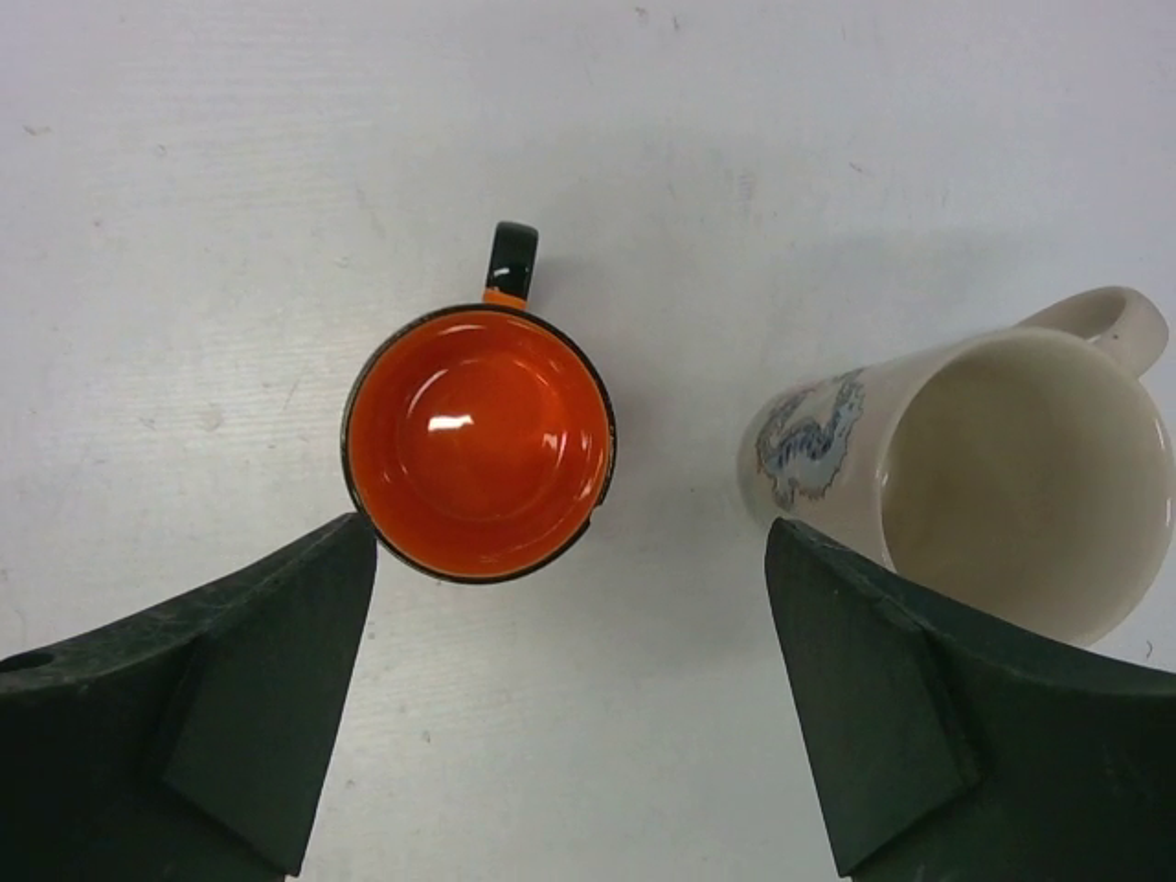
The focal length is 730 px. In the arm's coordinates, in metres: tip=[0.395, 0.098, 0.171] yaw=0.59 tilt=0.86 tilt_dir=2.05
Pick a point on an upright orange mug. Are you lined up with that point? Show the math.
Upright orange mug: at (482, 441)
Going straight down, the gripper lands at: (529, 477)
Error right in the picture ≈ -0.019 m
Error up in the picture ≈ 0.014 m
Picture right, in the arm's axes = (cos(yaw), sin(yaw)) = (cos(0.59), sin(0.59)) = (0.831, 0.556)
Picture up, in the arm's axes = (-sin(yaw), cos(yaw)) = (-0.556, 0.831)
Move = error right × picture right + error up × picture up = -0.019 × (0.831, 0.556) + 0.014 × (-0.556, 0.831) = (-0.024, 0.001) m
Goal = tip + move = (0.395, 0.098) + (-0.024, 0.001) = (0.371, 0.099) m
Distance to move = √((-0.024)² + 0.001²) = 0.024 m
Lined up (within 0.02 m)? 0.024 ≥ 0.02, so no
